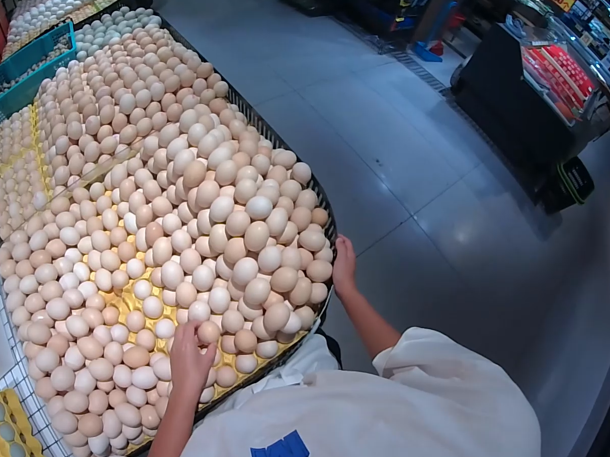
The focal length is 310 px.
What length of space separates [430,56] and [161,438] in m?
3.34

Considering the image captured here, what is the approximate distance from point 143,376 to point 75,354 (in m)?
0.15

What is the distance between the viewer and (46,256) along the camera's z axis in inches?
19.32

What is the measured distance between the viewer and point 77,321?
1.497ft

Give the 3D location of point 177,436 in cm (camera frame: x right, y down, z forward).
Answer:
(-19.4, 30.5, 35.8)

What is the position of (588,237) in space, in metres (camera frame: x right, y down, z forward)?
(2.220, -0.001, 1.673)

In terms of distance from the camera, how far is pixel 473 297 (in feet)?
6.31

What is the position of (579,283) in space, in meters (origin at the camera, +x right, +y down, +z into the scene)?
(2.038, 0.346, 1.602)

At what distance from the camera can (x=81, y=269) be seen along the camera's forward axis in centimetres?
55.8

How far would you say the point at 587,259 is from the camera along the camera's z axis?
161.7 centimetres

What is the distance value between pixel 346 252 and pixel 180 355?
362 mm

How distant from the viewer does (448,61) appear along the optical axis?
2.67m

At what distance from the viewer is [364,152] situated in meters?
1.87

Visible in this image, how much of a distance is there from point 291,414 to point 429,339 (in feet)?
0.68

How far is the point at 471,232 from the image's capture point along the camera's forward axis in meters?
1.96

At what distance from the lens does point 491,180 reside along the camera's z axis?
2.04 m

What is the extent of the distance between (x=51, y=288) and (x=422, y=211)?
184.9cm

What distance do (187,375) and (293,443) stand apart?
0.26 m
